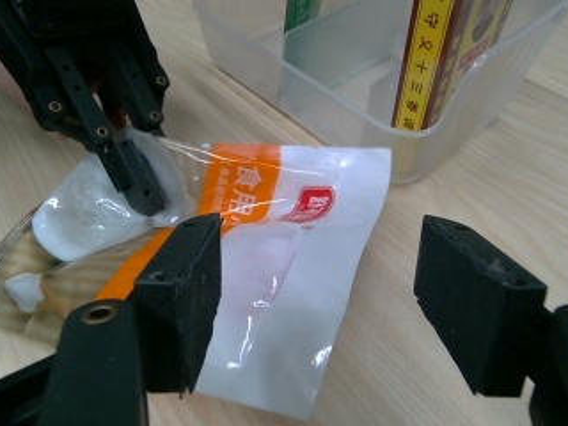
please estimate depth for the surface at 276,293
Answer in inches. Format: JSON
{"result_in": 6.6}
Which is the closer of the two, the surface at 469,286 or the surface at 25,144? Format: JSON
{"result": "surface at 469,286"}
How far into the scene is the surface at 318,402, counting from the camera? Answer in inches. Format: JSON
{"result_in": 6.6}
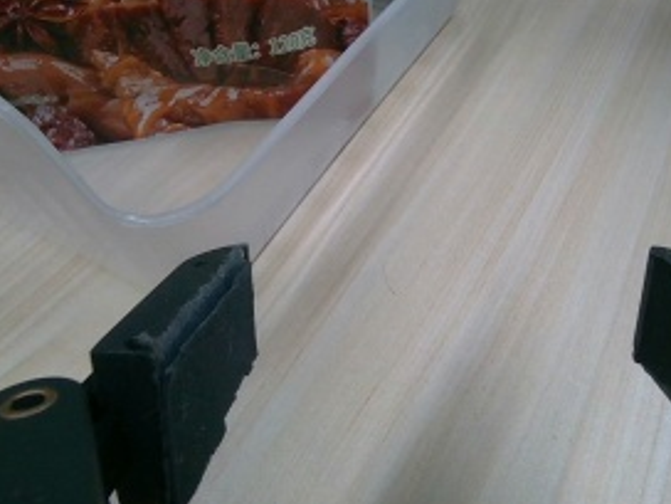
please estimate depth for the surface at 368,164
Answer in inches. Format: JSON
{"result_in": 8.4}
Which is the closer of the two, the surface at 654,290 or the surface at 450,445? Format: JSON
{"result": "surface at 654,290"}
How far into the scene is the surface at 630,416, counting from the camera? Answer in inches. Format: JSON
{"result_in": 5.9}
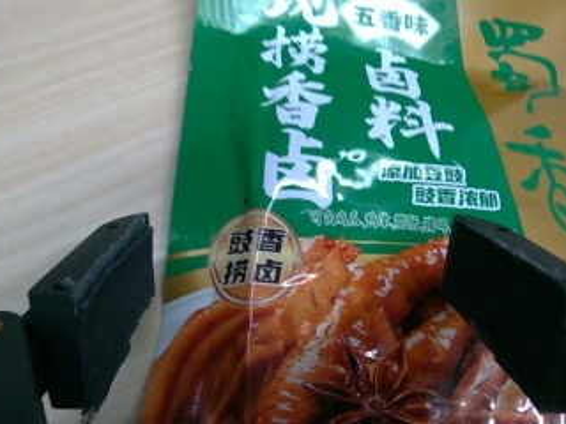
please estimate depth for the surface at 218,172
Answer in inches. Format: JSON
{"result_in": 4.8}
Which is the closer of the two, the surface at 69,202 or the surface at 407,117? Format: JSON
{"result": "surface at 69,202"}
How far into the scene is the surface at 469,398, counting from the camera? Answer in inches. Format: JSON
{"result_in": 3.3}
